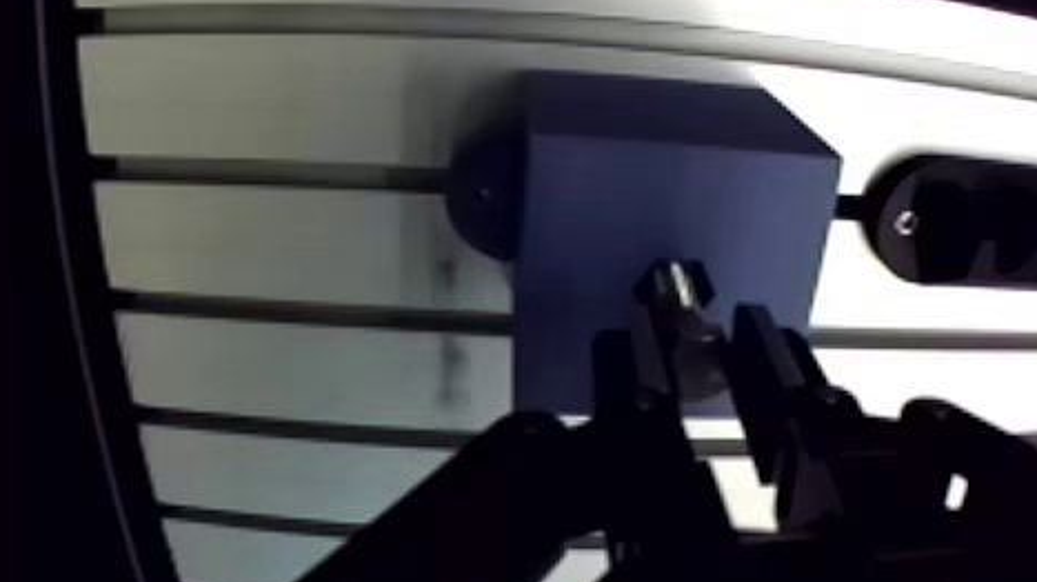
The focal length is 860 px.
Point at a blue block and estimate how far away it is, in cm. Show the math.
Position in the image: (678, 169)
Edge pixels: (518, 243), (824, 243)
Size in pixels = 824 - 518 = 306 px
Physical size ≈ 7.5 cm
Depth = focal length × physical size / size in pixels = 860 × 7.5 / 306 = 21.1 cm
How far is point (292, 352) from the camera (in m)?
0.29
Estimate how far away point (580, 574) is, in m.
0.34
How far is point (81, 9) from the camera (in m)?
0.24
